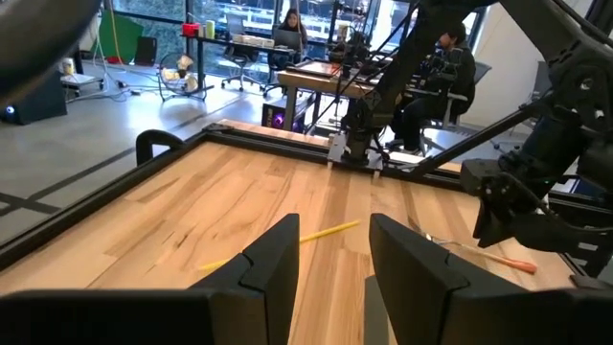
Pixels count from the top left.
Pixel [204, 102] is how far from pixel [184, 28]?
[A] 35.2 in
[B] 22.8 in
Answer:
A
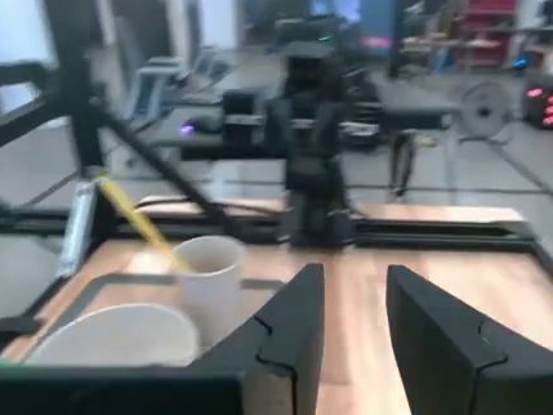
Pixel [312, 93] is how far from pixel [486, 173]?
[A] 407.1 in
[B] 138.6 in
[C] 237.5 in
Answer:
B
